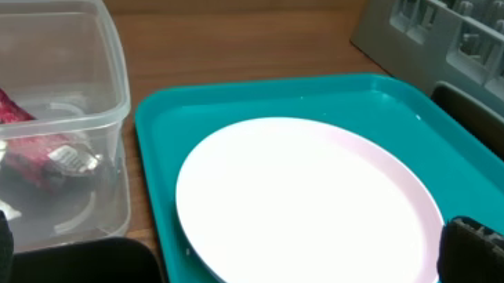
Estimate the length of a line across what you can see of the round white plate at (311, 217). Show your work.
True size ≈ 18.0 cm
Opposite edges: (180, 219), (441, 219)
Apparent size = 441 - 180 = 261 px
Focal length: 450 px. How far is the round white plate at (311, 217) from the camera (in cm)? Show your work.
Depth = focal length * true size / apparent size = 450 * 18.0 / 261 = 31.0 cm
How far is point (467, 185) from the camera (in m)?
0.38
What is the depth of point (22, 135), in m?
0.22
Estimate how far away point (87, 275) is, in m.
0.24
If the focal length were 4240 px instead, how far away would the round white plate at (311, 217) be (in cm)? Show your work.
Depth = focal length * true size / apparent size = 4240 * 18.0 / 261 = 292.4 cm
